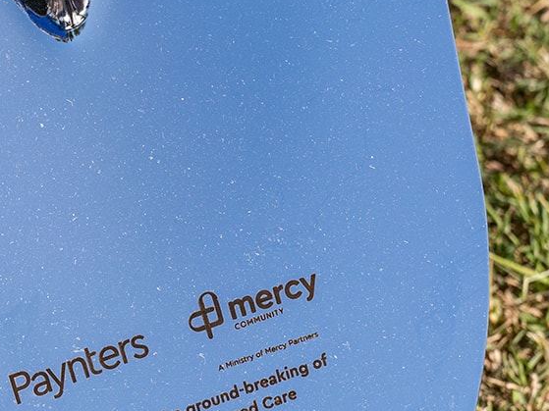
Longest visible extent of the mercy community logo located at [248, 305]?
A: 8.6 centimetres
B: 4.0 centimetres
B: 4.0 centimetres
